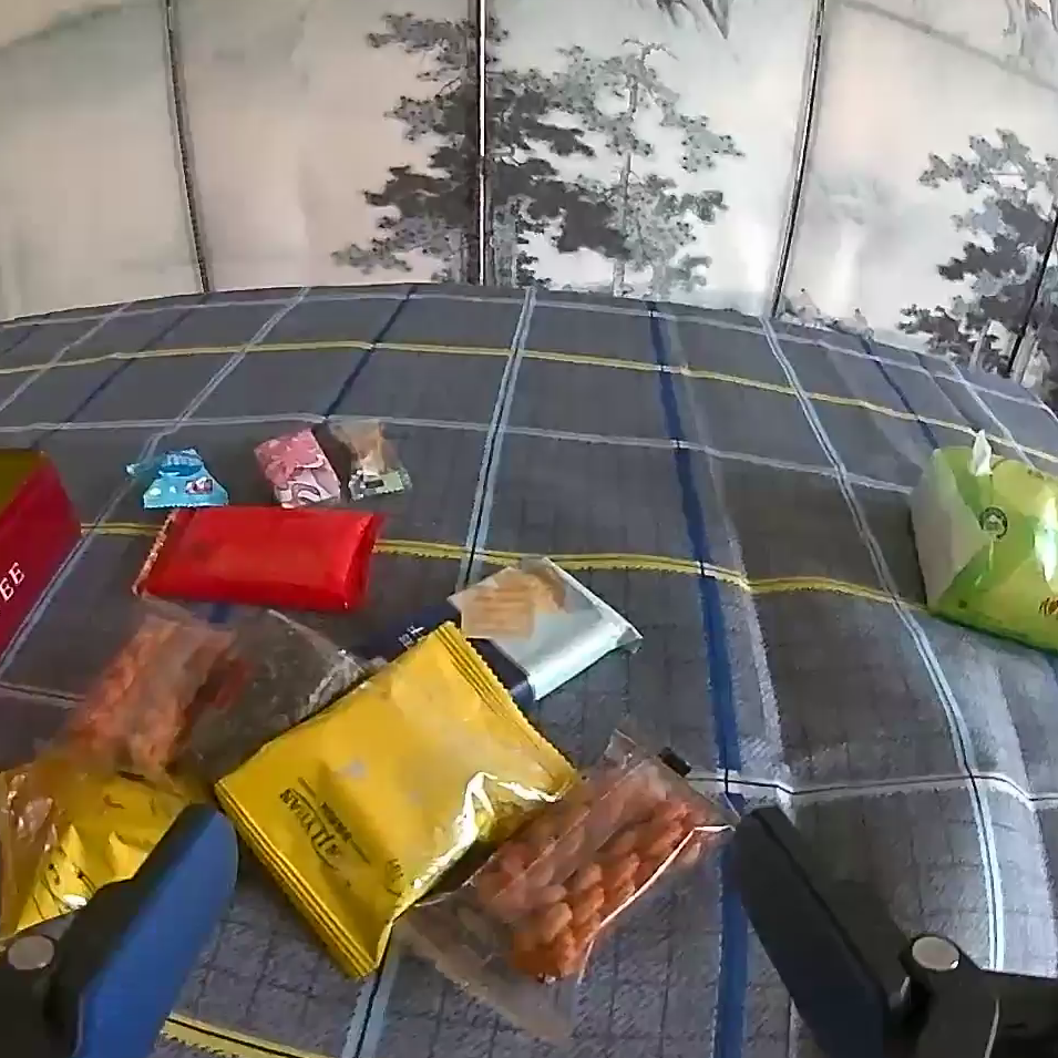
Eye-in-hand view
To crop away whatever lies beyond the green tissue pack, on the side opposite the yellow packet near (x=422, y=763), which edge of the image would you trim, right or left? Right
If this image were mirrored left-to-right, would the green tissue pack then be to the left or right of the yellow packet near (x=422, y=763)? Left
